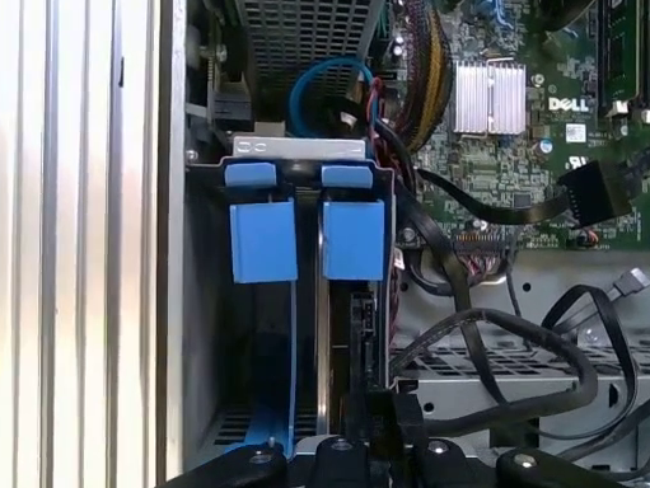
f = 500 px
Please tell me the depth of point (342, 468) as seen from the camera. Answer in millimetres.
Answer:
103 mm
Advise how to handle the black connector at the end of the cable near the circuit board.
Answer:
Grip the connector body, not the cable.
Please tell me the depth of point (410, 5) as seen from the camera. Answer in millimetres.
Answer:
233 mm
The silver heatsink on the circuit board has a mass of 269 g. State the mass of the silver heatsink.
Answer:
269 g
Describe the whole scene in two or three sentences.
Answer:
An open computer case fills most of the view, with a green Dell circuit board and a silver heatsink at the upper right. Bright blue plastic pieces sit in a drive bay near the middle, and black cables loop across the metal chassis on the right. A pale ridged surface runs down the left side, and dark gripper parts show at the bottom.
Which one's nearer, the green board at (592, 115) or the point at (352, 325)?
Answer:
the point at (352, 325)
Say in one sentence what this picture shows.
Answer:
It shows the inside of an open computer case, with a circuit board, cables and a drive bay with blue plastic parts, seen above dark gripper parts at the bottom edge.
